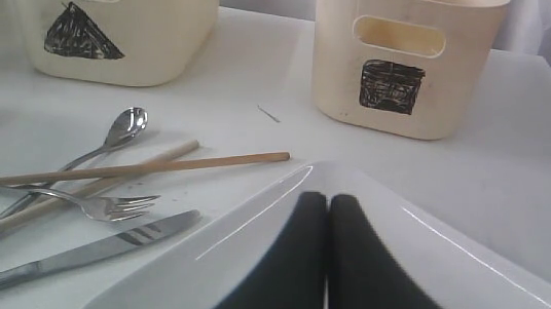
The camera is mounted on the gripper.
The horizontal offset in the image from the tool tip to the large white rounded-rectangle plate located at (x=493, y=287) is 10.9 centimeters right.
In this image, the depth of the large white rounded-rectangle plate located at (x=493, y=287) is roughly 32.6 centimeters.
The gripper-frame vertical offset from the gripper line to the large white rounded-rectangle plate located at (x=493, y=287) comes out to 16.0 centimeters down.
